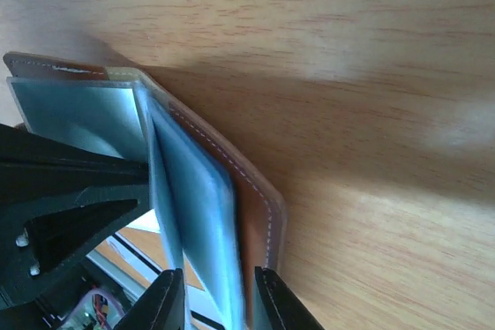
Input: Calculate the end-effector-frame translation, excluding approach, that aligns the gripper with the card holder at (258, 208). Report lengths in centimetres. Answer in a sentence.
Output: The end effector points straight at the card holder after shifting 1.3 cm right and 0.9 cm up.
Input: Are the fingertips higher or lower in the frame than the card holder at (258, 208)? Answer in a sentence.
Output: In the frame, the fingertips appear lower than the card holder at (258, 208).
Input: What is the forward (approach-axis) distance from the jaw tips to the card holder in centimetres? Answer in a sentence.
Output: Looking down the gripper's axis, the fingertips are behind the card holder by 2.6 cm.
